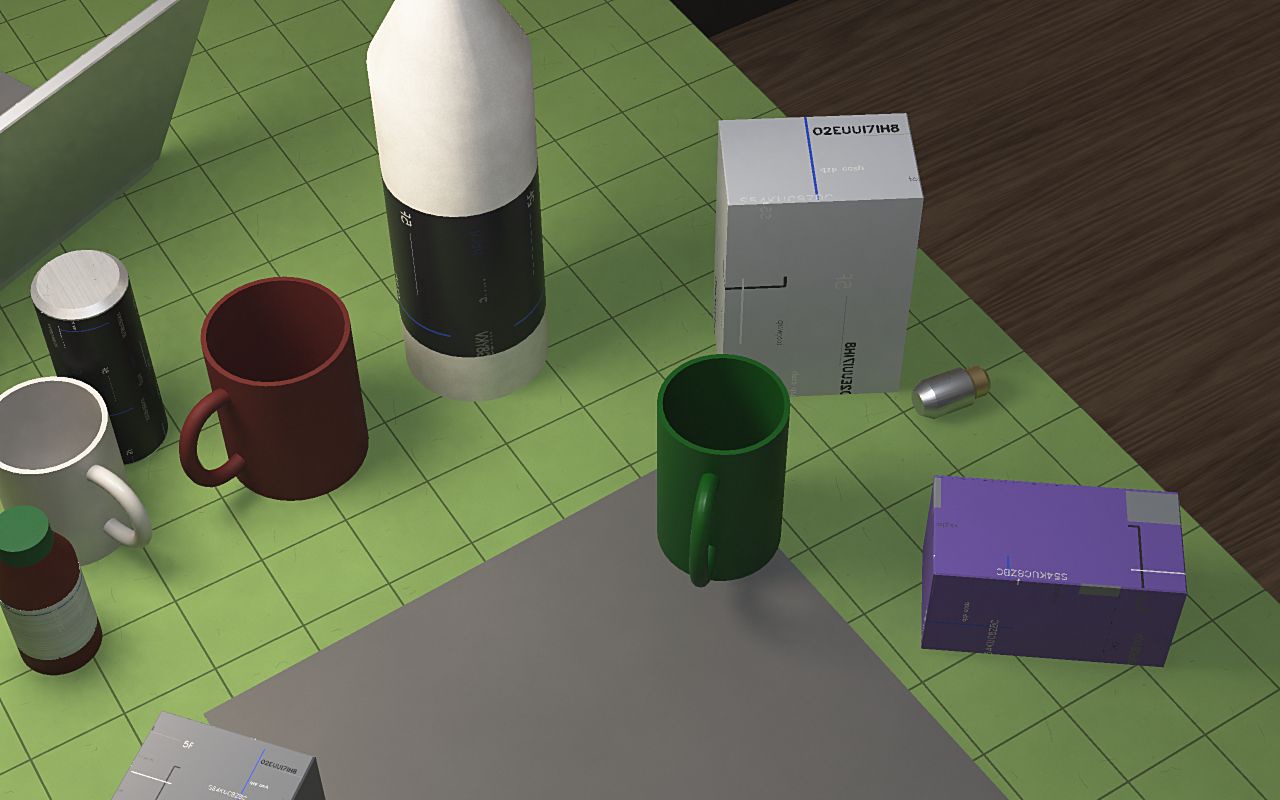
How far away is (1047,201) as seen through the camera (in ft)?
8.361

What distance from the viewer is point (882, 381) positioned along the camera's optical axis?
1276 millimetres

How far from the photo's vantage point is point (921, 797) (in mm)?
1102

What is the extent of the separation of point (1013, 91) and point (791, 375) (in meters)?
1.509

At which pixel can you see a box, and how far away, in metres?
(817, 248), 1.187 metres

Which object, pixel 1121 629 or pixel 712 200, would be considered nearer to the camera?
pixel 1121 629

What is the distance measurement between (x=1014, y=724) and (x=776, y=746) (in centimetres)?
12.8

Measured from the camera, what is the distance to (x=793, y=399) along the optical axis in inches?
50.46

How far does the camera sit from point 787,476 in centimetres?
124.3

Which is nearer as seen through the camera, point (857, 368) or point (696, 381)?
point (696, 381)

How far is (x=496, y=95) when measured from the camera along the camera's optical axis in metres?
1.112

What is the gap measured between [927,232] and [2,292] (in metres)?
1.393

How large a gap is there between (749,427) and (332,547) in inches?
9.73

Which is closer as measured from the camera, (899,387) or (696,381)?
(696,381)

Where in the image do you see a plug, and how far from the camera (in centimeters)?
(950, 391), 125.6 centimeters

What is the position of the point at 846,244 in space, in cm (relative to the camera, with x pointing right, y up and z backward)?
(11.5, 8.7, -118.6)

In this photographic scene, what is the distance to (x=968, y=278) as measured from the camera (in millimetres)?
2465

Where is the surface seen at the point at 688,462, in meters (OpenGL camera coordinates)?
(0.026, -0.033, -1.122)

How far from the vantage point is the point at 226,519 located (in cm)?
122.5
